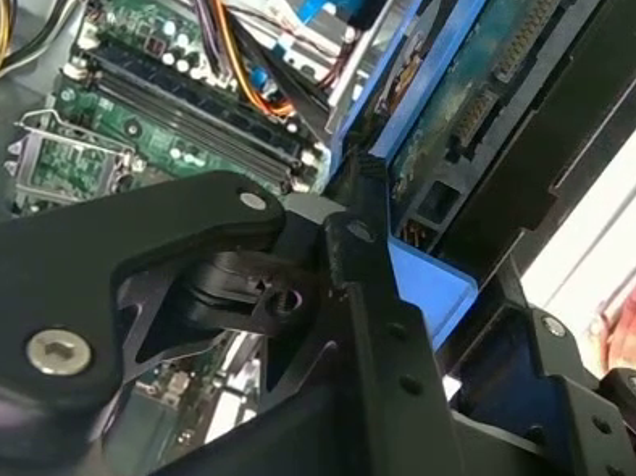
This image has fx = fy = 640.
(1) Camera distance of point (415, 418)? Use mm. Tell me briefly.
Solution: 74 mm, roughly.
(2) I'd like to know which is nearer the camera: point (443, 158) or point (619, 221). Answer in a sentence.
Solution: Point (443, 158) sits closer.
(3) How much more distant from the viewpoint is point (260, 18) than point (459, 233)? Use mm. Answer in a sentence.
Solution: It's 206 mm farther away.
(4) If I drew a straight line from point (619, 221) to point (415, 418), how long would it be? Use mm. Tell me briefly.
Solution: Close to 413 mm.
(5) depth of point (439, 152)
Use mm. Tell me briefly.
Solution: Roughly 132 mm.
